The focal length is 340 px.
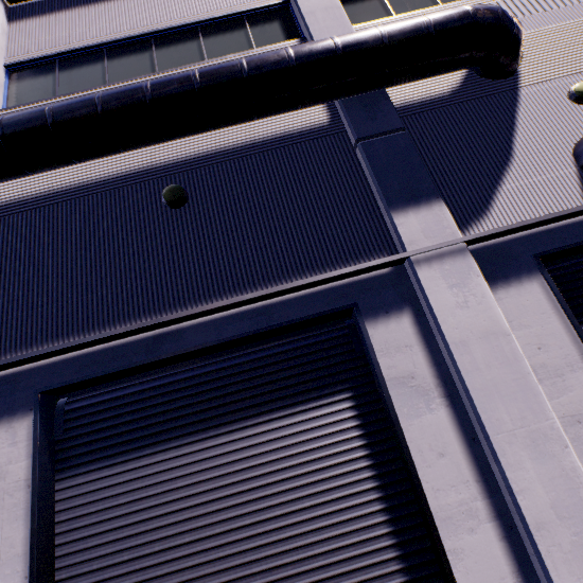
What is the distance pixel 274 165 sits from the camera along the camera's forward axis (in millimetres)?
6531

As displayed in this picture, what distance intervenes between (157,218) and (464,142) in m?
5.90

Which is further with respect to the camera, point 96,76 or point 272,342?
point 96,76

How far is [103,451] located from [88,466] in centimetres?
28

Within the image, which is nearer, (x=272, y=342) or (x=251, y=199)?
(x=272, y=342)

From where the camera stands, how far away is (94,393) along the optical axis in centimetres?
547

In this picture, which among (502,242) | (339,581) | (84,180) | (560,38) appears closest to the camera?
(339,581)

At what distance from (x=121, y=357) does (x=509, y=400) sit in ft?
18.4

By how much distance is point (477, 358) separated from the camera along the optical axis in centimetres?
464

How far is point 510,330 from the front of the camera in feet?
15.7

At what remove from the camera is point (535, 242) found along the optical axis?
548 centimetres

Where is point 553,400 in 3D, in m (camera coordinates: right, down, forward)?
(3.63, 1.50, 4.55)

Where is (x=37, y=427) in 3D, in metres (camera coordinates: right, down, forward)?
(-3.66, 1.97, 4.95)

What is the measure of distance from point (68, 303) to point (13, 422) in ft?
6.21

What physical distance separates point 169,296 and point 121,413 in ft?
6.39

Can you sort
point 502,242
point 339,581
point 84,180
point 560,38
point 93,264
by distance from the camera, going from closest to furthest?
1. point 339,581
2. point 502,242
3. point 93,264
4. point 84,180
5. point 560,38

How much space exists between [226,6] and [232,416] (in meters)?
9.57

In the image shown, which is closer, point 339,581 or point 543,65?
point 339,581

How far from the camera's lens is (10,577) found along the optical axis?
430 centimetres

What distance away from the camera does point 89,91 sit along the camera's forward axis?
775cm

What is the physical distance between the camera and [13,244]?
6.30 metres

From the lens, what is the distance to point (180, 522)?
15.2 feet

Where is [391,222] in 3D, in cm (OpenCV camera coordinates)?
(168, -116, 564)
